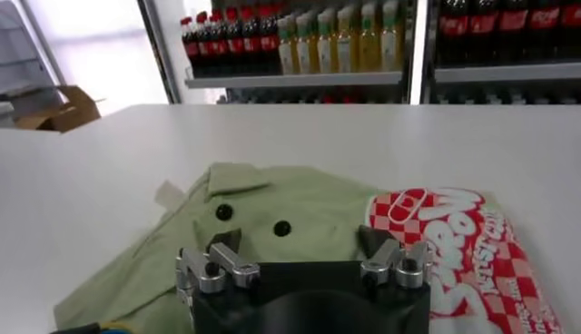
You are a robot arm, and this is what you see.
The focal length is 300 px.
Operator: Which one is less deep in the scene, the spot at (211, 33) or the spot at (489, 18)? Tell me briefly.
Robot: I'd say the spot at (489, 18).
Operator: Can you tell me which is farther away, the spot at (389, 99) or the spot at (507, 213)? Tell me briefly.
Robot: The spot at (389, 99) is further away.
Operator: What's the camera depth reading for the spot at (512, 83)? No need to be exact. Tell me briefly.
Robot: Maybe 104 cm.
